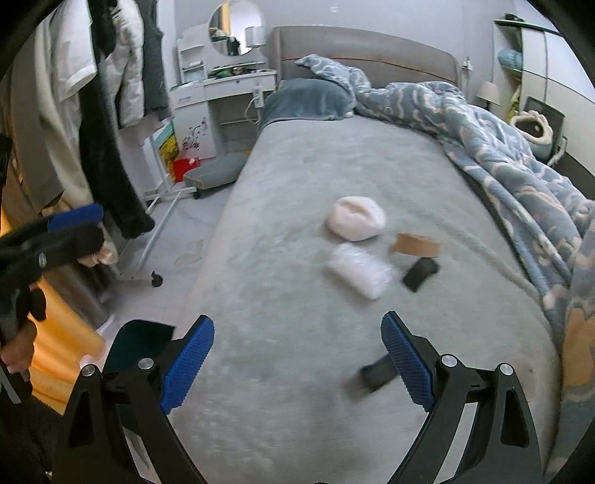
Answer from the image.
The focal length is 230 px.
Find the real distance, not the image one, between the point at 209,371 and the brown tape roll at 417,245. ~235 mm
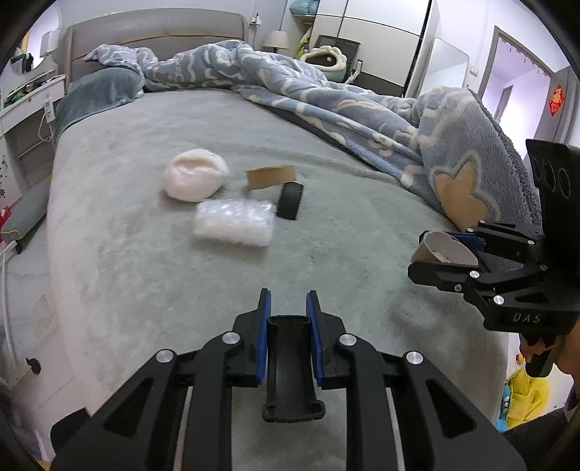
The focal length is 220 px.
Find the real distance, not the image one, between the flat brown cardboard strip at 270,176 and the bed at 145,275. ~148 mm
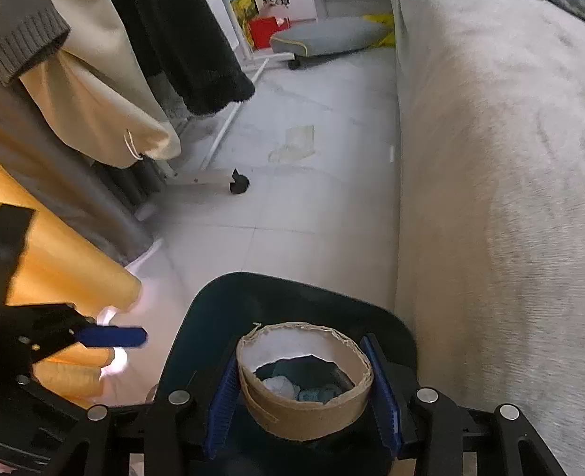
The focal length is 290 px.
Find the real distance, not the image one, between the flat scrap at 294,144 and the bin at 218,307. ~584 mm
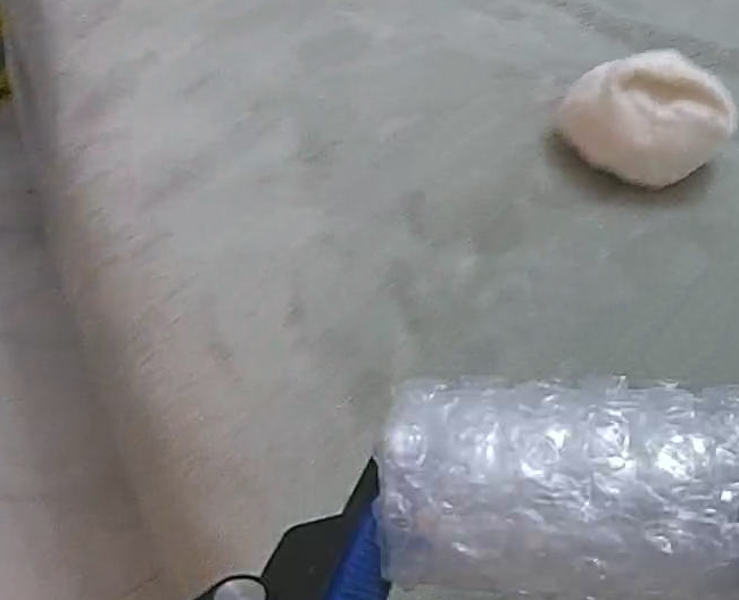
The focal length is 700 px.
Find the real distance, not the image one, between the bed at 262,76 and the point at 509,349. ~194 mm
